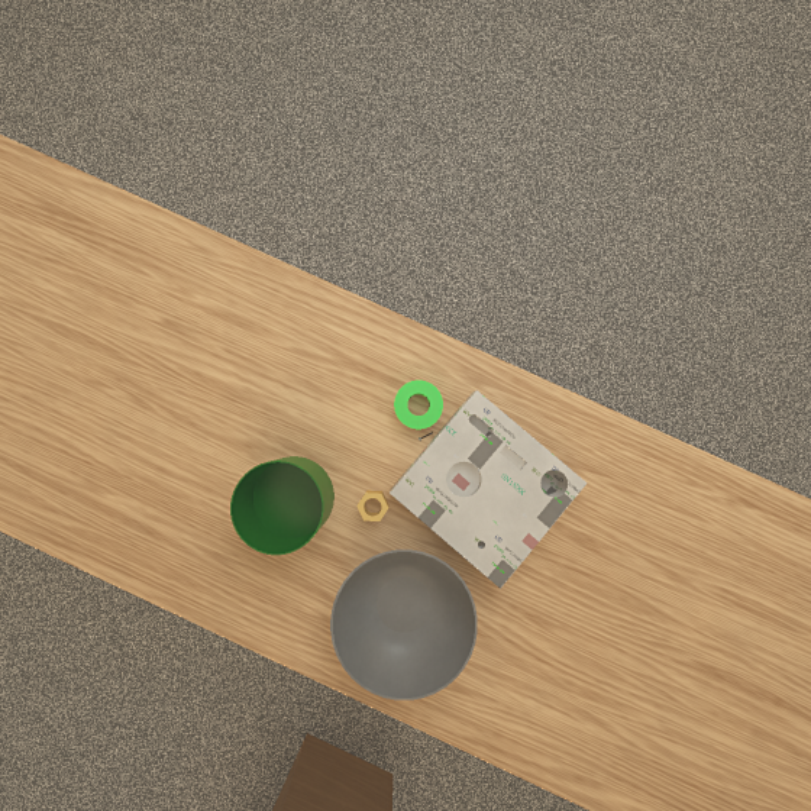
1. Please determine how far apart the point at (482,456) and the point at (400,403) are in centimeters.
14
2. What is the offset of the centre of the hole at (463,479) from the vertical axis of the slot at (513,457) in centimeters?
7
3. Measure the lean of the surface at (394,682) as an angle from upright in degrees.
26
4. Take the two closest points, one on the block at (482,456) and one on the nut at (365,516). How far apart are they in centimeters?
1
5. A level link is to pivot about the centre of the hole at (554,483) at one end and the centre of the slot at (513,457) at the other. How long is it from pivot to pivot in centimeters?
7
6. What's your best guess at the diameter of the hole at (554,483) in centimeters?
4
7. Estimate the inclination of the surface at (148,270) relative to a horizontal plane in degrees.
0
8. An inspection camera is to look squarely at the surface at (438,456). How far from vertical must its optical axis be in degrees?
0
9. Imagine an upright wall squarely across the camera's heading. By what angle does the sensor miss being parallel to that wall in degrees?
87
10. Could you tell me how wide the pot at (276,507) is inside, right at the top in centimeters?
11
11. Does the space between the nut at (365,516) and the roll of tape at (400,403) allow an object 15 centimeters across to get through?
no
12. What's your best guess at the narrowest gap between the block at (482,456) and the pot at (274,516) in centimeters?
8
